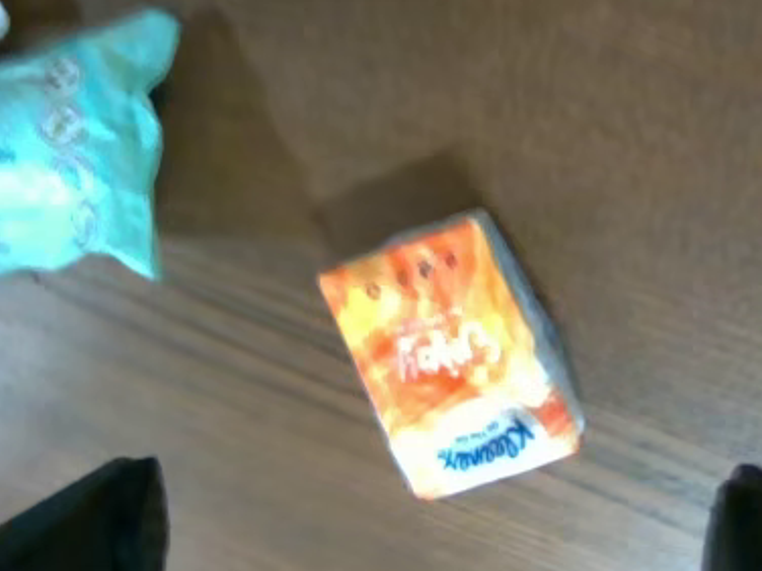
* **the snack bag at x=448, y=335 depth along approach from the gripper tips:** 8 cm.
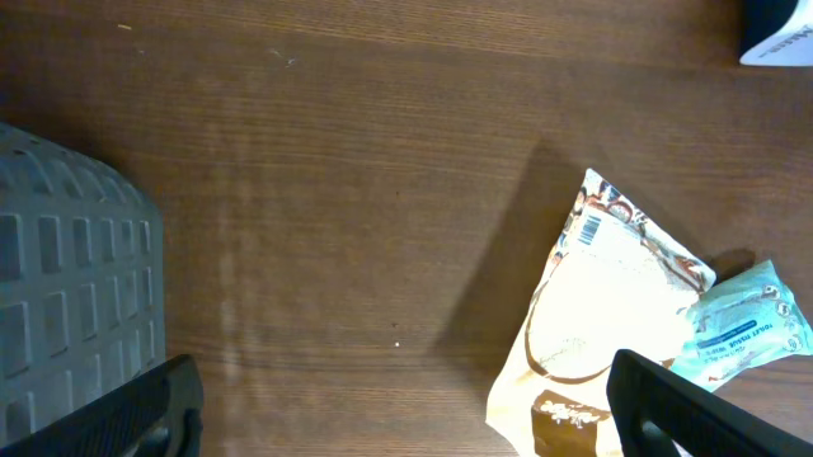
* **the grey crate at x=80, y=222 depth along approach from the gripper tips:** 12 cm.
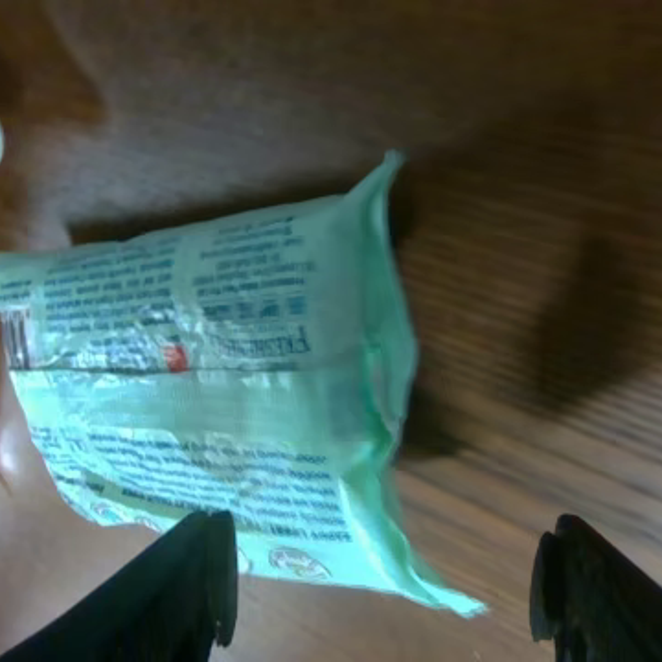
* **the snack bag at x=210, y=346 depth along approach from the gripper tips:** 2 cm.
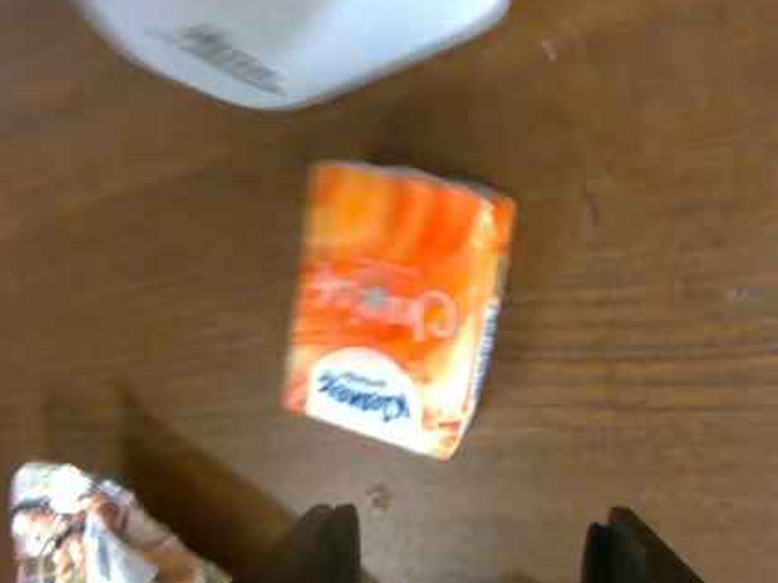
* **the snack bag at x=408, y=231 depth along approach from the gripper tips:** 8 cm.
